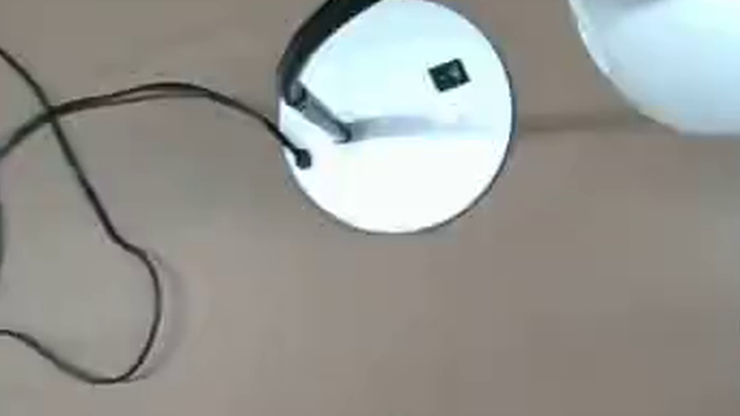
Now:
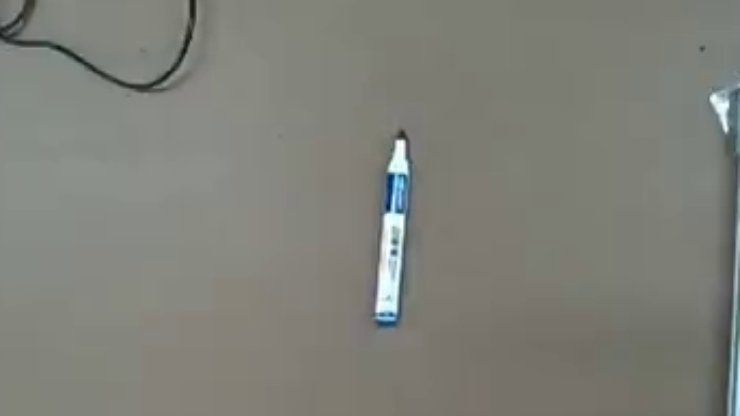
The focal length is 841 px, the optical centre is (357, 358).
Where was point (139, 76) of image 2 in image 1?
[104, 368]
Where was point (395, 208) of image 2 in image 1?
out of view
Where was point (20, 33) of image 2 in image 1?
out of view
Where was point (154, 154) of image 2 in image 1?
out of view
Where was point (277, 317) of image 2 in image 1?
out of view
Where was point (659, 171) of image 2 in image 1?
out of view
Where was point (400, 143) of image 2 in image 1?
out of view
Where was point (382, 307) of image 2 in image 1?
out of view
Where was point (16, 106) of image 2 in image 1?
out of view
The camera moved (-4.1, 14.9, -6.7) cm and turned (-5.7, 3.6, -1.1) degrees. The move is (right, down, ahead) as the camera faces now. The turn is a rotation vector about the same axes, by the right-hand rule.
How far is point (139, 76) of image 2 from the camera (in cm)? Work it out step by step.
In image 1: (104, 368)
Lens distortion: small
Corrected for the turn = (104, 368) rotated by (5.7, -3.6, 1.1) degrees = (45, 278)
Shift in y = 278 - 76 = 202 px
Pixels from centre = 278 - 358 = -80 px
Depth = (focal length * move down - pixels from centre * move ahead) / shift = (841 * 14.9 - (-80) * (-6.7)) / 202 = (12530.9 - 536) / 202 = 11994.9 / 202 = 59.4 cm
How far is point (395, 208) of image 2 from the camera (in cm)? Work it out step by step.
In image 1: out of view, so can't triangulate
Depth: about 58.8 cm
